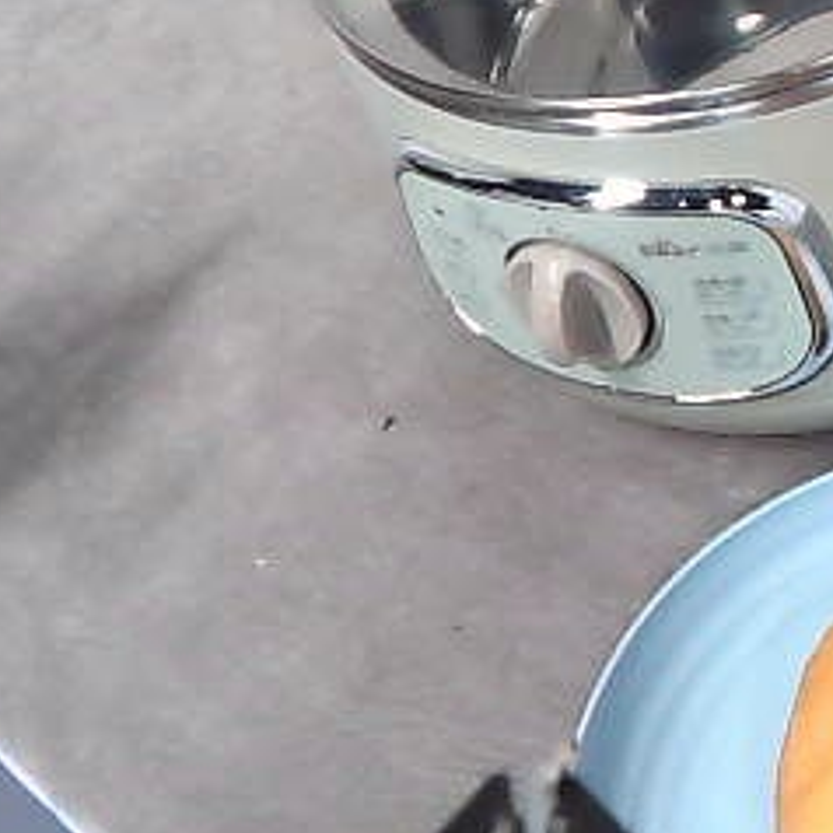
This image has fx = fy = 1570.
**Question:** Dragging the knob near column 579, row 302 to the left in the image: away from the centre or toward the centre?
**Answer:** toward the centre

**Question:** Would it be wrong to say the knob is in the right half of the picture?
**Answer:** no

